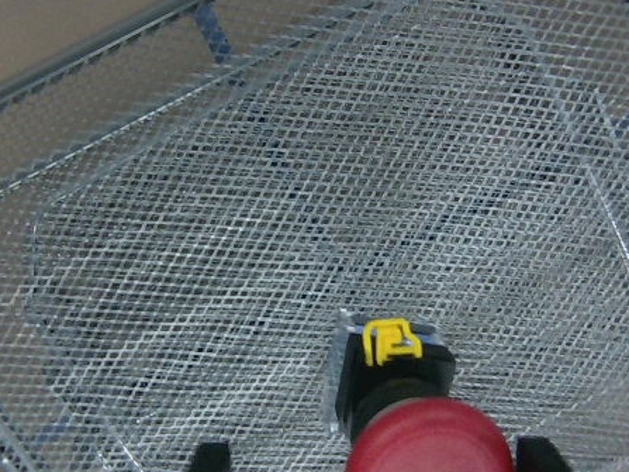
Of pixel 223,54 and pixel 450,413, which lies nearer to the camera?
Pixel 450,413.
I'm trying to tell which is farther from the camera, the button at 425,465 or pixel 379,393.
Pixel 379,393.
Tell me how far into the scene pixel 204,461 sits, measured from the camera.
About 14.2 centimeters.
